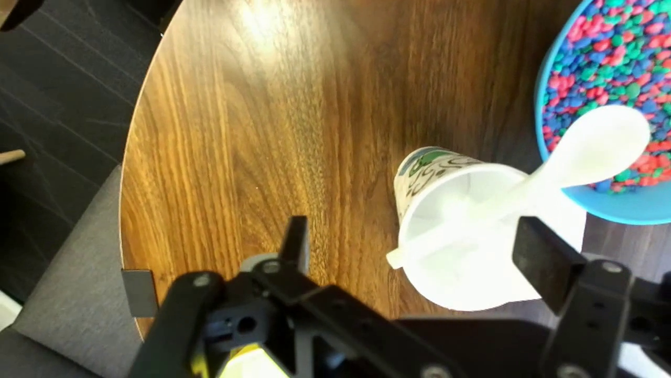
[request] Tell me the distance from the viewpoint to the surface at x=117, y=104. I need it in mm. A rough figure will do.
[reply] 1350 millimetres, roughly.
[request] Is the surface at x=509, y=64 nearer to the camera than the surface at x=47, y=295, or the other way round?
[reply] The surface at x=509, y=64 is nearer.
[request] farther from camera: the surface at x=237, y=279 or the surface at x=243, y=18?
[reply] Looks like the surface at x=243, y=18.
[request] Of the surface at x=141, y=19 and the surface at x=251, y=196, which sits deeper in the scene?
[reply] The more distant is the surface at x=141, y=19.
